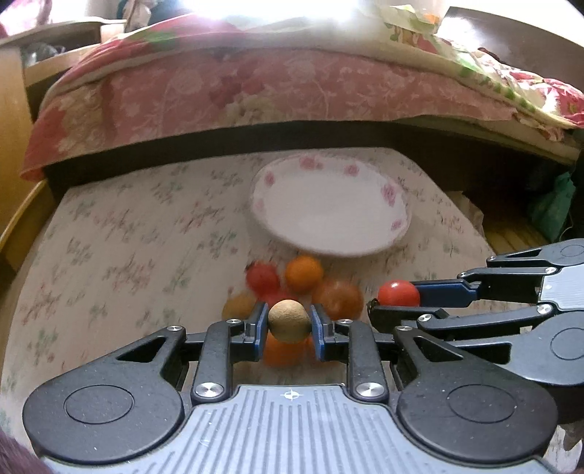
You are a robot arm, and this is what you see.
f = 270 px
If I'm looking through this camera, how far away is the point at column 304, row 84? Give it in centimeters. 35.4 cm
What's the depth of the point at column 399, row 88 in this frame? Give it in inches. 14.9 in
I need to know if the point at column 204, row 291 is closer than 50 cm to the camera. yes
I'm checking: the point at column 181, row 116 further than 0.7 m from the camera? no
